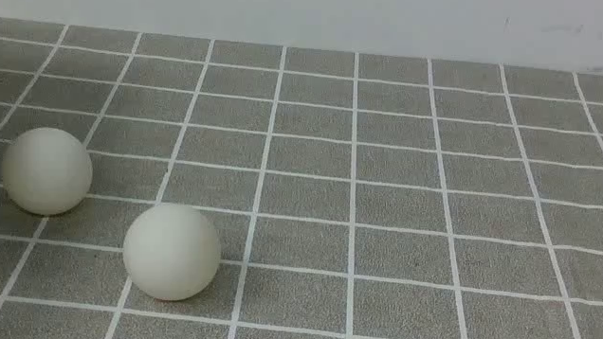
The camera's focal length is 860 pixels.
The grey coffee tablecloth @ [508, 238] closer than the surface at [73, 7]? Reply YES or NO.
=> YES
